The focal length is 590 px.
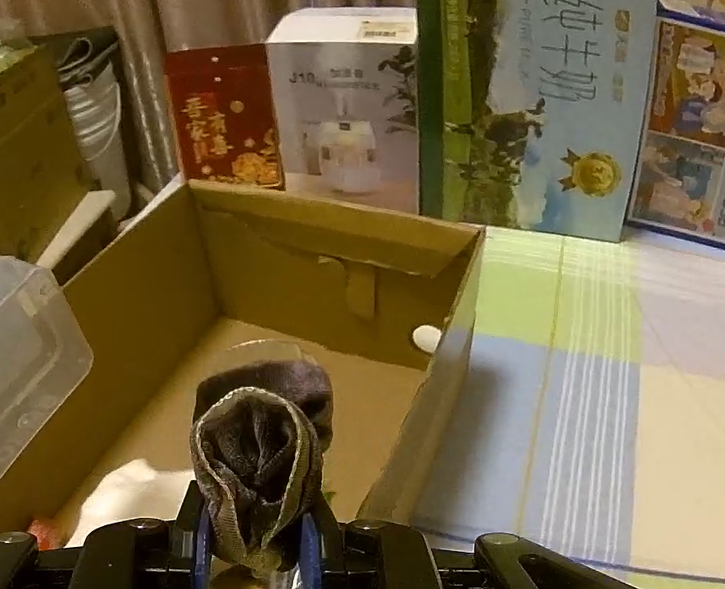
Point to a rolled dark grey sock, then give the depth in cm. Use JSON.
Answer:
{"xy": [259, 465], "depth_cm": 11.1}

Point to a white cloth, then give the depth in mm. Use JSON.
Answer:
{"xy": [134, 498], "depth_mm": 295}

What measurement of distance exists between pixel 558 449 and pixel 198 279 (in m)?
0.29

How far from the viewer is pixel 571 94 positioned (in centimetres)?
47.6

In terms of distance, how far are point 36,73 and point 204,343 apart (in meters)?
1.01

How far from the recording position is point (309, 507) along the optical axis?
111 mm

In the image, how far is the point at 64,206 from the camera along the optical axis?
1255 mm

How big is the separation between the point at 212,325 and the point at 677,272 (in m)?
0.43

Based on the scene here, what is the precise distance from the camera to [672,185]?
535 mm

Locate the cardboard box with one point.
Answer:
(449, 360)

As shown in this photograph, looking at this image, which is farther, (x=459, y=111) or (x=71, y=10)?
(x=71, y=10)

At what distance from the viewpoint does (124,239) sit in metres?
0.36

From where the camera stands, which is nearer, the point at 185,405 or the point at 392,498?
the point at 392,498

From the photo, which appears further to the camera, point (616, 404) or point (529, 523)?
point (616, 404)

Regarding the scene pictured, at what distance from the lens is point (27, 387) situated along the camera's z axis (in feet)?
0.59

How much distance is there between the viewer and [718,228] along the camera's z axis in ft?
1.77

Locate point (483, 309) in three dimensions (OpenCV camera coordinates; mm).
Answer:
(99, 11, 489)

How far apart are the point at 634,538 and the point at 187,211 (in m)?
0.37

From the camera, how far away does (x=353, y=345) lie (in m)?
0.44

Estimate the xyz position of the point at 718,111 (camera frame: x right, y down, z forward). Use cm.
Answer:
(33.5, -17.4, 47.4)

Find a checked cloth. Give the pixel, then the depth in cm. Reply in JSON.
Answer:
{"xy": [659, 409], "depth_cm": 40.3}
